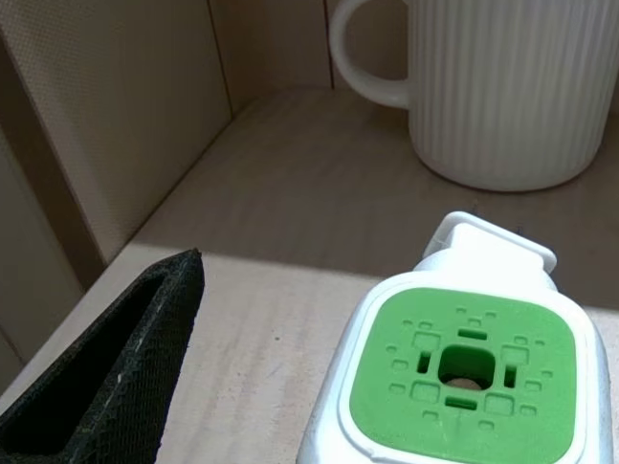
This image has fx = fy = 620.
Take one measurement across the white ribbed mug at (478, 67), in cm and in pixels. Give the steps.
Physical size ≈ 11.6 cm
Endpoints: (337, 67), (618, 67)
Apparent size = 618 - 337 = 281 px
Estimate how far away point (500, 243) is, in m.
0.131
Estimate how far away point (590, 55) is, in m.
0.233
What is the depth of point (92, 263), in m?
0.244
